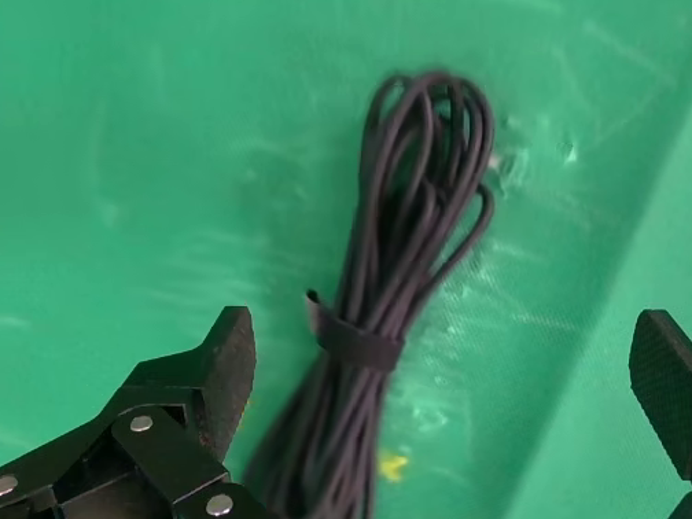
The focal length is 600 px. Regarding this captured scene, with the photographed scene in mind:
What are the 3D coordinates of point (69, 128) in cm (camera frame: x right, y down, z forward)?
(-9.1, -4.3, 21.1)

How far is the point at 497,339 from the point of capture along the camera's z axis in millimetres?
207

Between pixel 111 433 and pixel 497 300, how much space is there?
5.38 inches

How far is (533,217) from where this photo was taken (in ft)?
0.663

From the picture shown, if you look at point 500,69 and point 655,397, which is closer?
point 655,397

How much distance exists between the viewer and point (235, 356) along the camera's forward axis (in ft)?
0.461

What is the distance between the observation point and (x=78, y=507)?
9.9cm

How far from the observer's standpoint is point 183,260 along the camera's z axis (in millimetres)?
212

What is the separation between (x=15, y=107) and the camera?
0.211 m

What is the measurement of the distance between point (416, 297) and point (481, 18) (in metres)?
0.095

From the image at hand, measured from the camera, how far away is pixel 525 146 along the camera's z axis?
0.657ft

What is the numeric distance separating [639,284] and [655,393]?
0.262 ft

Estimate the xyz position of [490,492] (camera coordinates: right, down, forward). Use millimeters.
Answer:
(54, 87, 213)

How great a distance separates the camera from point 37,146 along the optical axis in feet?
0.695

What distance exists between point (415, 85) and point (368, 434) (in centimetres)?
11.9

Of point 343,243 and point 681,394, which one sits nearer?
point 681,394

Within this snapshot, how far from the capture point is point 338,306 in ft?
0.665

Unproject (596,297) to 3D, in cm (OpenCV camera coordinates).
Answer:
(8.9, 1.3, 20.3)

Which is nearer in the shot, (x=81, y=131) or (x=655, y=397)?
(x=655, y=397)

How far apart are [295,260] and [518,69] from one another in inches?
3.91

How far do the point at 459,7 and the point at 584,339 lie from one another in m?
0.122
